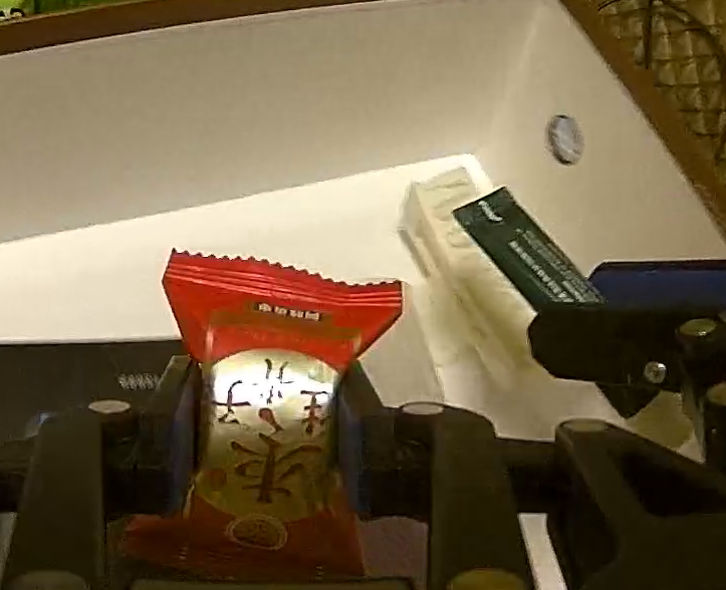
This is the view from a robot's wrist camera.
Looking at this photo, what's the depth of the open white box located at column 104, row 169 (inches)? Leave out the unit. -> 10.5
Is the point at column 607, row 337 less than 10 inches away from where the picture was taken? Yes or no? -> Yes
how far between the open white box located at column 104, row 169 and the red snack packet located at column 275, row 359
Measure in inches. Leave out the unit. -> 6.3
